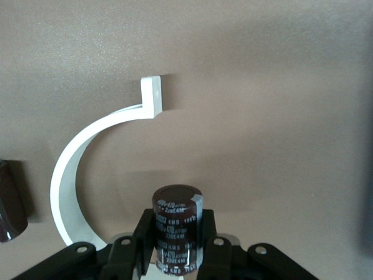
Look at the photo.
Measured from the camera, the point at (x=351, y=149) sits behind the electrolytic capacitor at (x=176, y=227) by 4.3 cm.
Measured from the camera, the point at (x=23, y=217) sits behind the point at (x=28, y=2) by 5.1 cm.
Measured from the camera, the point at (x=305, y=227) sits behind the point at (x=307, y=3) by 5.6 cm.
Measured from the camera, the point at (x=357, y=156) is 17.6 cm away.
In the real scene, the electrolytic capacitor at (x=176, y=227) and the point at (x=28, y=2) are separated by 16.9 cm, point to point.
The point at (x=264, y=118) appears at a camera distance of 17.2 cm.
